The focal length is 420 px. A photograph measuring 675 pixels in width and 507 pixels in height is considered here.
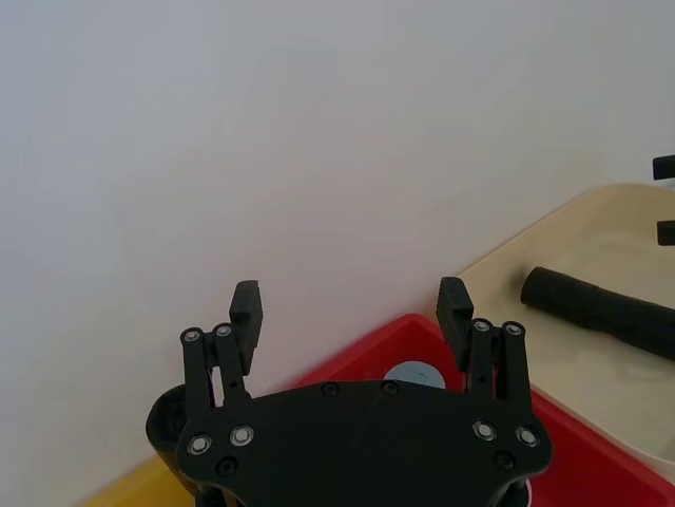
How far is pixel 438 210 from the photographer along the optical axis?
0.406 metres

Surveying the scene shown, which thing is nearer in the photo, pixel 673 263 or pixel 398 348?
pixel 398 348

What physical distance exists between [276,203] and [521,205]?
32.1cm

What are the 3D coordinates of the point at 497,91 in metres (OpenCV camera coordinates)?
(0.151, -0.153, 0.387)

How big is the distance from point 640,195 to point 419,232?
36.5 cm

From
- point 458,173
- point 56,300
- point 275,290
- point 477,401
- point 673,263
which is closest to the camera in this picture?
point 477,401

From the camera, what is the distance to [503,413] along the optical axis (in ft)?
0.359

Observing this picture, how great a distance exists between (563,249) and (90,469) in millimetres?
580

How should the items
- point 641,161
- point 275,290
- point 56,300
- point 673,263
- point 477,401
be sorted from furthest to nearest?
point 641,161
point 673,263
point 275,290
point 56,300
point 477,401

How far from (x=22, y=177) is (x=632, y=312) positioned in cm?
51.6

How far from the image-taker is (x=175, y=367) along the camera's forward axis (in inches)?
11.87

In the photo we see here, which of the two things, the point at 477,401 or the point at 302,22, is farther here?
the point at 302,22

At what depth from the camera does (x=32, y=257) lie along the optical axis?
225 millimetres

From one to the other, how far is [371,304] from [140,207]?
0.225 metres

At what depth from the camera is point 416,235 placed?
400mm

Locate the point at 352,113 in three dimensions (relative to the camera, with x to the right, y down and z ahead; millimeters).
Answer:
(12, -106, 311)

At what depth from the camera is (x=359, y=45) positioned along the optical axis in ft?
0.958

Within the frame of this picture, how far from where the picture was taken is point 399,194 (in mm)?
369

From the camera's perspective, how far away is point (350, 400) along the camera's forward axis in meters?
0.114

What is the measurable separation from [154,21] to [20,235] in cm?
13.3

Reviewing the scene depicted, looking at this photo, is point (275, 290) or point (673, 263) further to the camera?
point (673, 263)

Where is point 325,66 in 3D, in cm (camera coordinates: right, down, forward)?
(-0.8, -12.9, 28.4)

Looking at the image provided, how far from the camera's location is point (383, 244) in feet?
1.242
